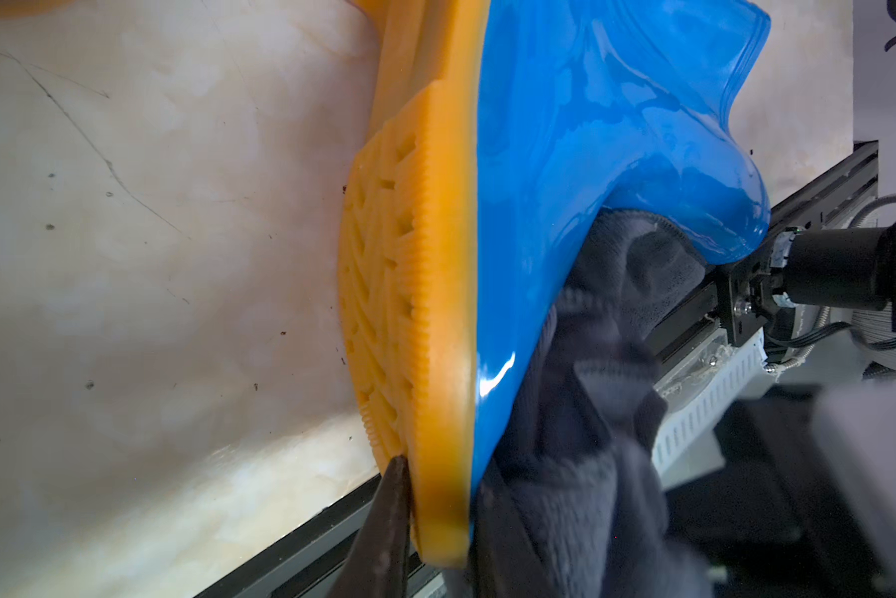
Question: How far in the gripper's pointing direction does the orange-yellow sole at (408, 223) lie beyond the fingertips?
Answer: The orange-yellow sole at (408, 223): 0.7 centimeters.

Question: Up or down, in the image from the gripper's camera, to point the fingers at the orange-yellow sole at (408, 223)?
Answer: That's a move up.

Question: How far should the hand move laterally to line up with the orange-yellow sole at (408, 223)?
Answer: From here, 0.5 centimeters left.

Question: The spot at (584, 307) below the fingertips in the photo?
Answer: No.

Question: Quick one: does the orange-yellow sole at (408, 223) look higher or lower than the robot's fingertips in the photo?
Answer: In the photo, the orange-yellow sole at (408, 223) appears higher than the robot's fingertips.

